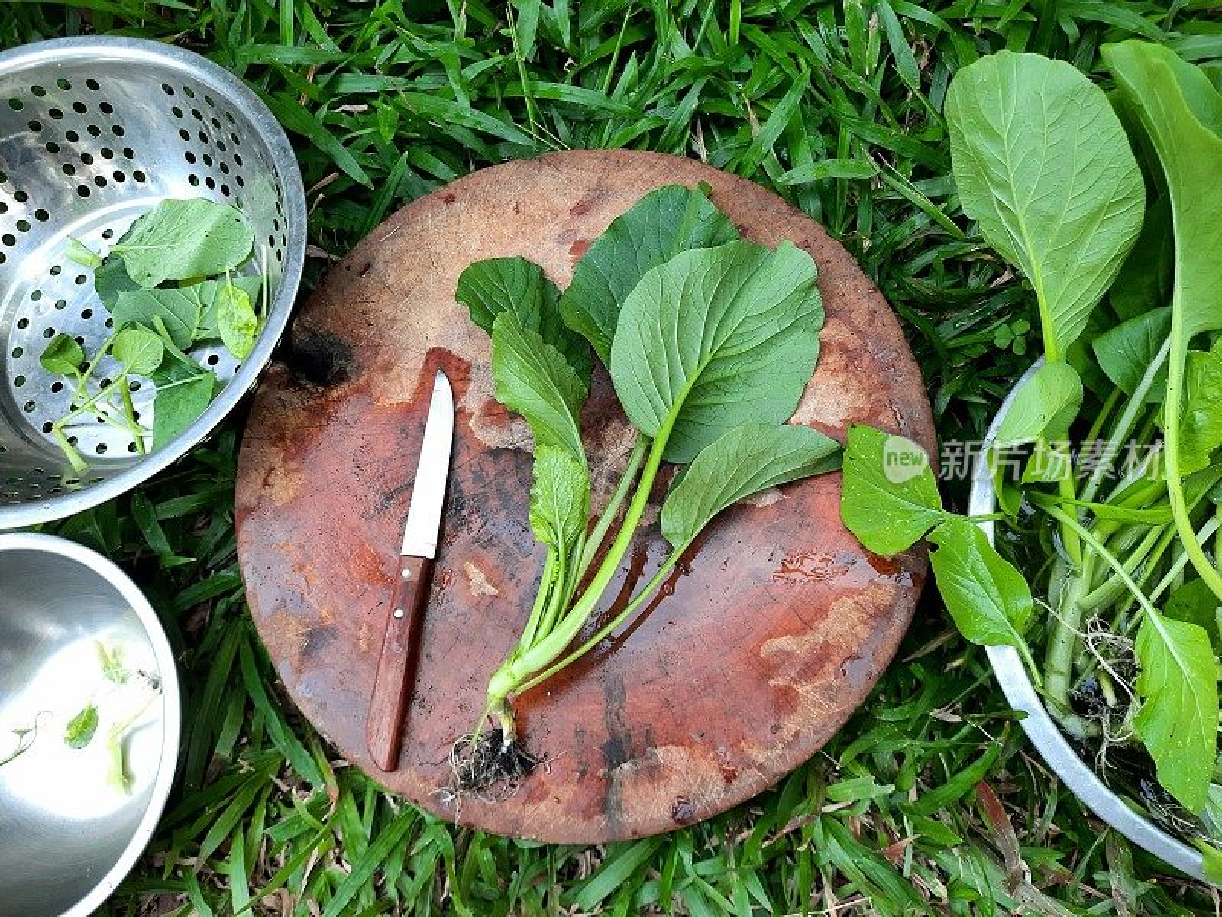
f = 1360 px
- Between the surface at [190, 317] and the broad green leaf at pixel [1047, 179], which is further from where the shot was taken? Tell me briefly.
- The surface at [190, 317] is more distant.
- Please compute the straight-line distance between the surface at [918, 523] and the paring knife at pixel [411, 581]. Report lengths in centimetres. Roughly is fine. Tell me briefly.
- Estimated: 26 centimeters.
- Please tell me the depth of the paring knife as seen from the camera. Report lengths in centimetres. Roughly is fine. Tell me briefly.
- Its depth is about 70 centimeters.
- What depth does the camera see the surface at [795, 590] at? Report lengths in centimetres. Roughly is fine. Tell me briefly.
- Approximately 71 centimeters.
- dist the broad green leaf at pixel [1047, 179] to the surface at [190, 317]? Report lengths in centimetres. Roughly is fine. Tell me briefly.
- Somewhere around 47 centimeters.
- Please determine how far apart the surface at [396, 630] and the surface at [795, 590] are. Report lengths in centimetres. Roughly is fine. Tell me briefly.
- 21 centimeters or so.
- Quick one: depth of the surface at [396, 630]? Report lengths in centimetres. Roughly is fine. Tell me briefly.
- Estimated at 70 centimeters.
